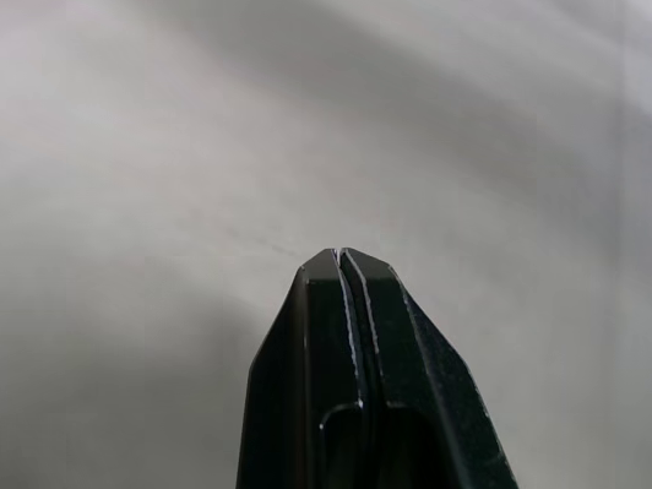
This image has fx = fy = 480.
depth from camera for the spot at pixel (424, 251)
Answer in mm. 170
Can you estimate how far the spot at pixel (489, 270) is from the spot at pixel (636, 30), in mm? 280
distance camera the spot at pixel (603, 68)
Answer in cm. 30.3
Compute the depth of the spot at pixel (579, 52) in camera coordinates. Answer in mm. 305
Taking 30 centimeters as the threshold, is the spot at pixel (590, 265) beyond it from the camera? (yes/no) No
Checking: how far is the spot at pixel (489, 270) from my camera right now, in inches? 6.9
